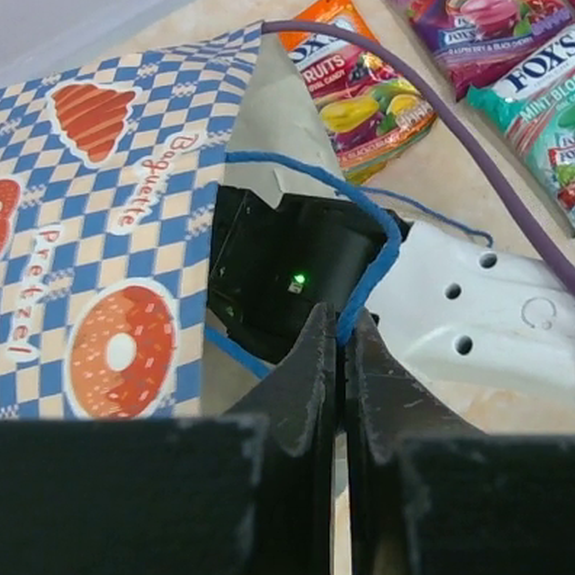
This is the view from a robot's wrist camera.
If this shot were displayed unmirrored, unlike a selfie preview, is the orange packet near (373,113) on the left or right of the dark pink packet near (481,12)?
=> left
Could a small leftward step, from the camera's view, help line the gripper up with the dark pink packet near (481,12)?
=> no
